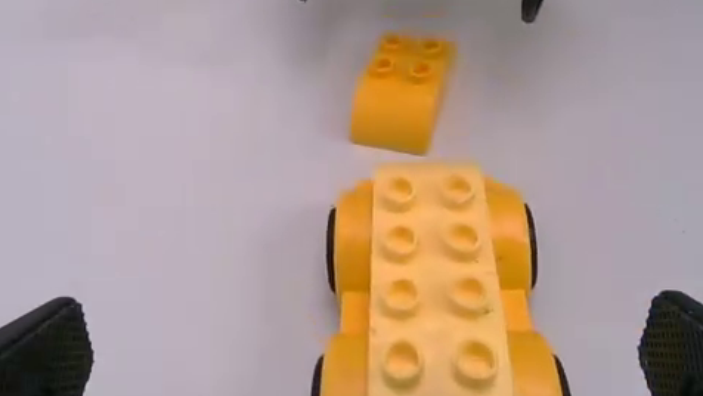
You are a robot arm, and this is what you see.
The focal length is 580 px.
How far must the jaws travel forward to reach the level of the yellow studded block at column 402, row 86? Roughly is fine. I'd say 14 centimetres.
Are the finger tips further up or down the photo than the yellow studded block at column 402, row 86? The finger tips are further down in the photo.
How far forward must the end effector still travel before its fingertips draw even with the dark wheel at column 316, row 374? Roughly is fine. Roughly 3 centimetres ahead of the tips.
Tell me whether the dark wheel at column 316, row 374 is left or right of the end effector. The answer is left.
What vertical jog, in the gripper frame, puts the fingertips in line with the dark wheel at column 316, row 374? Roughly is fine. The gripper should go 5 centimetres down.
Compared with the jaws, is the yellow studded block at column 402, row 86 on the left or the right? Right, that's it.
